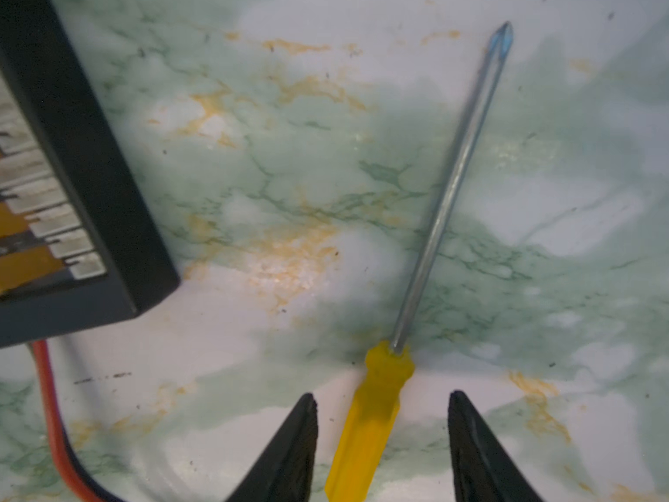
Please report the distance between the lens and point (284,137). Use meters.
about 0.091 m
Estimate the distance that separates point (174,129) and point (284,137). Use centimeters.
about 3.4 cm
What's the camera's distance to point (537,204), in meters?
about 0.082 m
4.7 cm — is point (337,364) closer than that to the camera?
no
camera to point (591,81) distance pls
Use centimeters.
about 7.0 cm
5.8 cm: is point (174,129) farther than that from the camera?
yes
